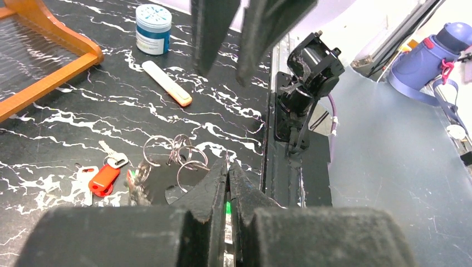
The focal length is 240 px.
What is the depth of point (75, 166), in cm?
31.1
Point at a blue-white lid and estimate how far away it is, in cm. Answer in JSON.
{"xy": [153, 15], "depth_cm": 44.0}
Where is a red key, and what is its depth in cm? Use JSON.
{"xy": [102, 180], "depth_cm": 30.4}
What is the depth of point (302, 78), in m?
0.406
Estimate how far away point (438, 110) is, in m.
0.700
